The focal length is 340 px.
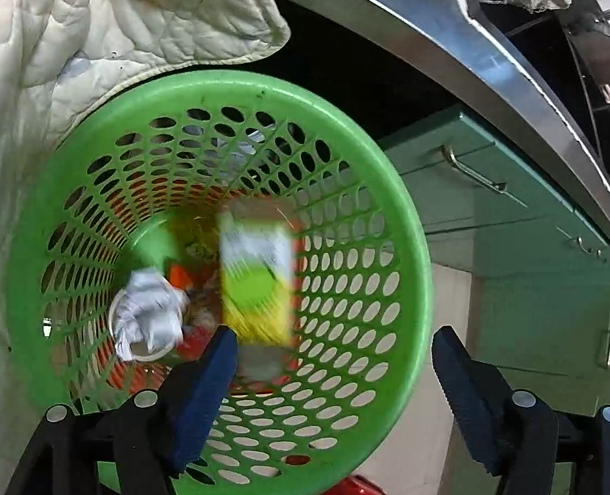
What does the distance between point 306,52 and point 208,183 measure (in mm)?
152

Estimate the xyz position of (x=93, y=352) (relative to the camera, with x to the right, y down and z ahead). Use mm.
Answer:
(-160, 78, 207)

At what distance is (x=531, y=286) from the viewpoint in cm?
103.3

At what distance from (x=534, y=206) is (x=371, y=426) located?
42.4 cm

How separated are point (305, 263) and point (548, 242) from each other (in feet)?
1.974

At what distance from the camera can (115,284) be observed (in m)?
0.324

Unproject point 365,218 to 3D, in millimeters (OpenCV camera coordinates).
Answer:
(46, -22, 254)

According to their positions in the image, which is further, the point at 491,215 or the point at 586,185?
the point at 491,215

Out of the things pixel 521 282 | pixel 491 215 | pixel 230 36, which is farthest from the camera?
pixel 521 282

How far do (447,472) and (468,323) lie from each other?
0.708 metres

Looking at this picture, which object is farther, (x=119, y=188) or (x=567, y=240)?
(x=567, y=240)

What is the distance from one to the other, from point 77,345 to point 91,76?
0.708 ft

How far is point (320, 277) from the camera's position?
30.9 cm

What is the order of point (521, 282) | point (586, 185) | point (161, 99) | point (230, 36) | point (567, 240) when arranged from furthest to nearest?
1. point (521, 282)
2. point (567, 240)
3. point (586, 185)
4. point (230, 36)
5. point (161, 99)

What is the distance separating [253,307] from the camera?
255mm

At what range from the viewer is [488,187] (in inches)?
14.85

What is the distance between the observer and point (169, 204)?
1.130 ft

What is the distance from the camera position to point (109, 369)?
222 mm

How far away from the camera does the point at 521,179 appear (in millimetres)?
351

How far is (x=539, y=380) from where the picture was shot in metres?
0.924

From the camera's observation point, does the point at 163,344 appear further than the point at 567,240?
No

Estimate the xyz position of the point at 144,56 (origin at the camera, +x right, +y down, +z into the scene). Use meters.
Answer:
(-0.143, -0.163, 0.232)

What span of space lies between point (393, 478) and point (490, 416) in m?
1.326
